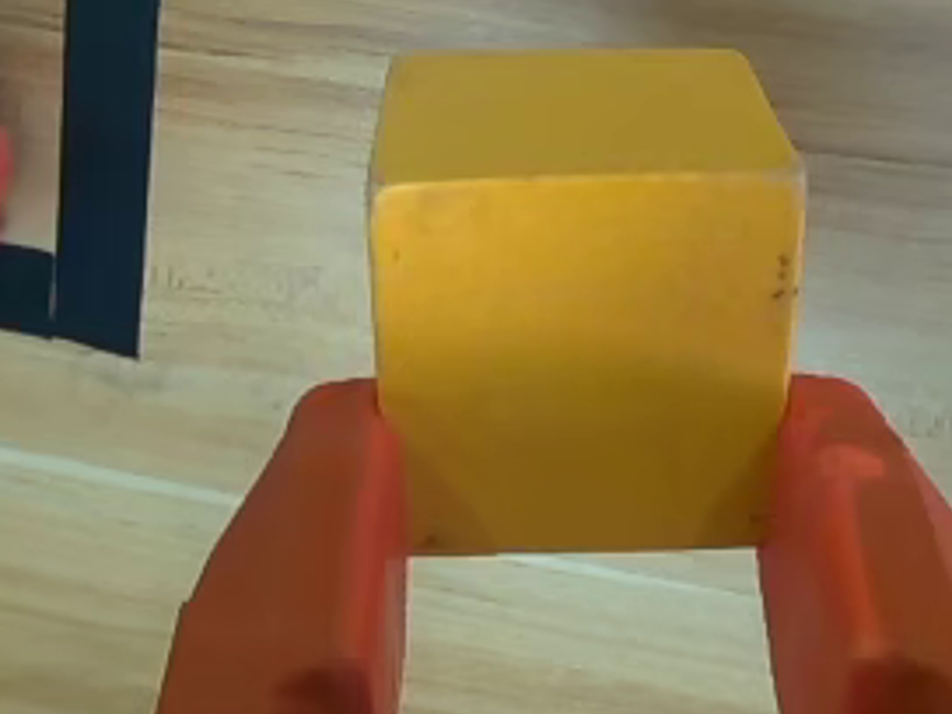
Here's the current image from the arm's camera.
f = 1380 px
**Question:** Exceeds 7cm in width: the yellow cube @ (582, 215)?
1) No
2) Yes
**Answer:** 1) No

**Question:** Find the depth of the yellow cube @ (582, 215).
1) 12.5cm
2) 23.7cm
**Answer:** 1) 12.5cm

